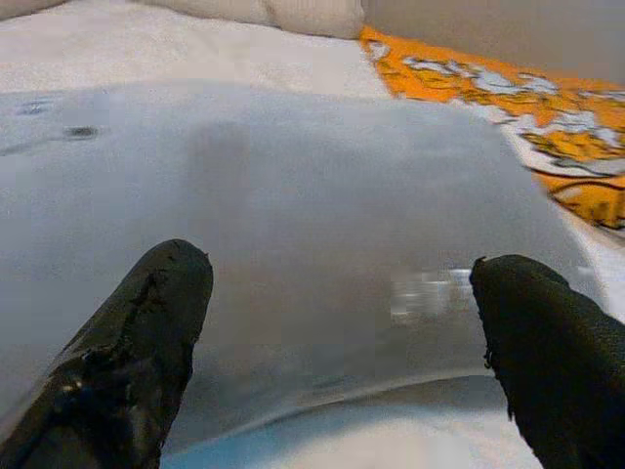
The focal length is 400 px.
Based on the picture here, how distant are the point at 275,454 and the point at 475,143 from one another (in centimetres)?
22.5

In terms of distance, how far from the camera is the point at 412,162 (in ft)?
0.702

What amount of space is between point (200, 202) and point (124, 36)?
740 mm

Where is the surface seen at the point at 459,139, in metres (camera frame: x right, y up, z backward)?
(0.091, 0.057, -0.244)

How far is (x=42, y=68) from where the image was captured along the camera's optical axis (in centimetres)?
57.1

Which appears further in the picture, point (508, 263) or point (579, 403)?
point (508, 263)

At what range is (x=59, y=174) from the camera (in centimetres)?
17.2

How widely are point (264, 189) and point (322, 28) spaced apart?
990 millimetres

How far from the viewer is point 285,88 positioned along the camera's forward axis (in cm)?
69.3

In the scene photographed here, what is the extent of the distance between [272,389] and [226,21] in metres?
1.006

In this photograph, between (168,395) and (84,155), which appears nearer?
(168,395)

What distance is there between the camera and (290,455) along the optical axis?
0.235m

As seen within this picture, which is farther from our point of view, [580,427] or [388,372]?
[388,372]

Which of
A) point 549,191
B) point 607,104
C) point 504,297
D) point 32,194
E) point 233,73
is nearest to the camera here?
point 504,297

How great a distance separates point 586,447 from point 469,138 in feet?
0.707

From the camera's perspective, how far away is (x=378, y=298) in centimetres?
17.5

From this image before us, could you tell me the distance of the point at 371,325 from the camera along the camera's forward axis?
17.4 centimetres

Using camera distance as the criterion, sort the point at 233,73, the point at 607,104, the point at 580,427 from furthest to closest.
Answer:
the point at 607,104, the point at 233,73, the point at 580,427

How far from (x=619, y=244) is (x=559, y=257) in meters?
0.349

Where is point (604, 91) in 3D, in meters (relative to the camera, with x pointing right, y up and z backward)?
(0.795, 0.381, -1.072)

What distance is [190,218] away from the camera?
166 mm

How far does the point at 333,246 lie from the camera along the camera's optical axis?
0.175 m

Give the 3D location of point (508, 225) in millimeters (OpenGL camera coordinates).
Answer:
(108, 3, -217)
